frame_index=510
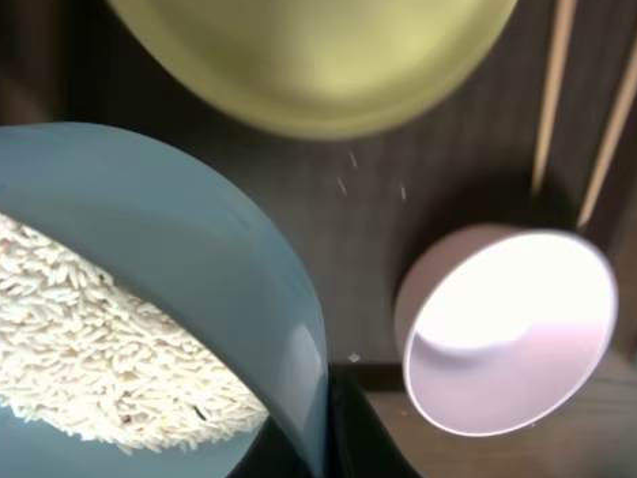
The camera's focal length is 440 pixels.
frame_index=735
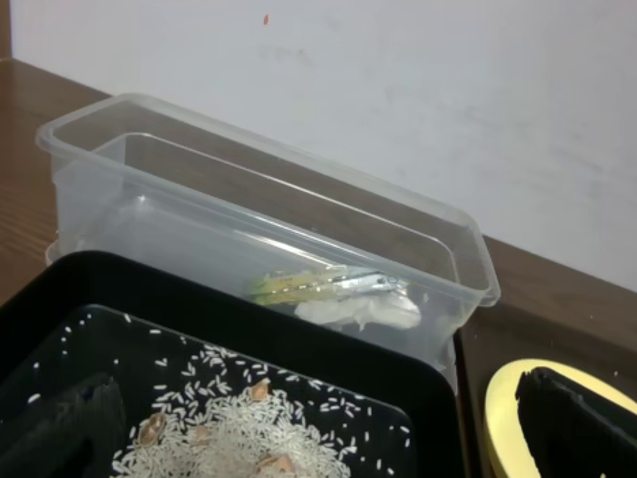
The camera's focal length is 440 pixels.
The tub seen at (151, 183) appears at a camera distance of 10.5 inches.
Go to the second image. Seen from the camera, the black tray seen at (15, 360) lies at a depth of 9.6 inches.
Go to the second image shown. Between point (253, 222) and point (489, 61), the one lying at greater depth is point (489, 61).
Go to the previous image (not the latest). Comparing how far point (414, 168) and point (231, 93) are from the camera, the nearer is point (231, 93).
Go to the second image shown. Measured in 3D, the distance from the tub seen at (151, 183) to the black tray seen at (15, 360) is 4.9 inches.
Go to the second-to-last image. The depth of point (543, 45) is 8.8 inches.
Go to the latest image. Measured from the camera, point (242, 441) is 9.9 inches away.
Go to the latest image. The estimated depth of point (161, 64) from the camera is 23.0 inches.
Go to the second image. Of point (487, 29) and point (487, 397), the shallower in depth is point (487, 397).
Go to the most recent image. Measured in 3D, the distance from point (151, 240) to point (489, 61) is 17.0 inches.
